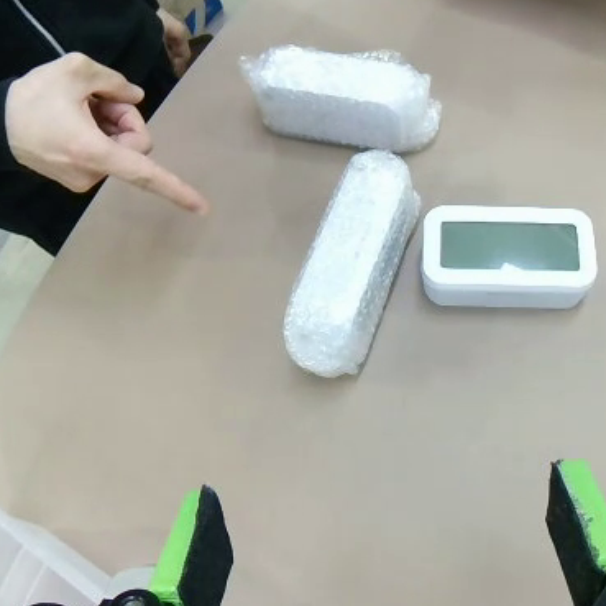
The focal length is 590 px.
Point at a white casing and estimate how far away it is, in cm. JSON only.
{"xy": [509, 288], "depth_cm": 43.9}
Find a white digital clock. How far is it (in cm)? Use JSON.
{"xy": [495, 257], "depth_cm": 44.5}
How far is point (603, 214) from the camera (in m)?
0.496
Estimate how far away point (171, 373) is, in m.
0.495
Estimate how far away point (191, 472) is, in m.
0.464
